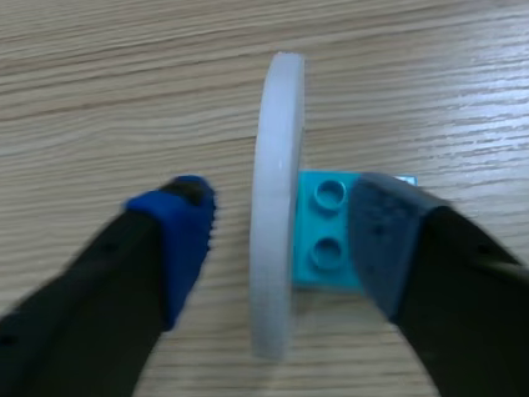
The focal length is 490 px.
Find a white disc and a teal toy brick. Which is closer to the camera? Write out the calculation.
White disc: pixel (281, 122), depth ≈ 11.0 cm
Teal toy brick: pixel (322, 265), depth ≈ 13.9 cm
Depths: 11.0 < 13.9
Closer to the camera: white disc
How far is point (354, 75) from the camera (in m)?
0.18
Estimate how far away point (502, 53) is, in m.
0.17
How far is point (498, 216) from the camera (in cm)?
15.2
